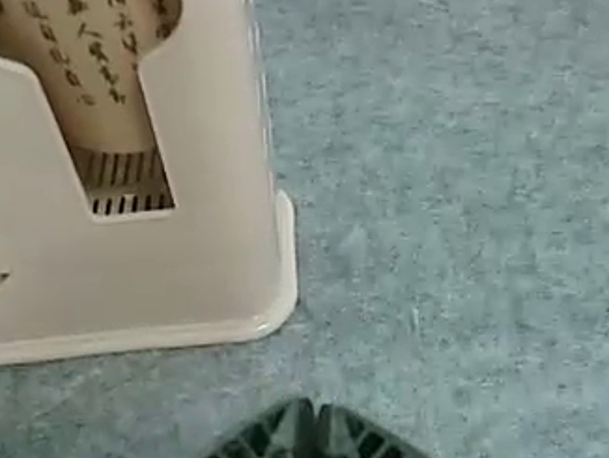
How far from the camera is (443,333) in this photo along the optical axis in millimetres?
259

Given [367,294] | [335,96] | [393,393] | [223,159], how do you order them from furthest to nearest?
[335,96] → [367,294] → [393,393] → [223,159]

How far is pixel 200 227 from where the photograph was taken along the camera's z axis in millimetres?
232

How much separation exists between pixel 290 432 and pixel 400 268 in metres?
0.164

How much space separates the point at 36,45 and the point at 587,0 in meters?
0.283

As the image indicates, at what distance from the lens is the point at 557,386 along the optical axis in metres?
0.242

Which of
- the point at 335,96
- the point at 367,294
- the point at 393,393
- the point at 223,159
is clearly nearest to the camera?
the point at 223,159

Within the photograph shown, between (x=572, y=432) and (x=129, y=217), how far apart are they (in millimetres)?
136

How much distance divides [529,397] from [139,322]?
119 mm

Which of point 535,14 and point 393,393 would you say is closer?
point 393,393

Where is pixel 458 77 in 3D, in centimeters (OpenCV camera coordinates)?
(6.5, -6.4, 35.6)

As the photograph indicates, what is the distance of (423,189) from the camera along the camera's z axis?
1.010ft

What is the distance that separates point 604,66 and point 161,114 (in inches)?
8.86

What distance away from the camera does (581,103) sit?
33.7 cm

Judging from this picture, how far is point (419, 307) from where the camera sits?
0.268 meters

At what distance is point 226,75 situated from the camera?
0.199m

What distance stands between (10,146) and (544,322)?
0.530 ft

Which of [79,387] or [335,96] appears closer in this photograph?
[79,387]

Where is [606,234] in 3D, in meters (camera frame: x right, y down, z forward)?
(0.104, 0.002, 0.283)

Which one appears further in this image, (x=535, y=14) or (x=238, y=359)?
(x=535, y=14)

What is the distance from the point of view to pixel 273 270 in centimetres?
25.9

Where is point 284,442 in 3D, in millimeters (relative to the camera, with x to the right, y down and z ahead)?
(-3, 30, 119)

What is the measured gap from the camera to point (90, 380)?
10.19 inches
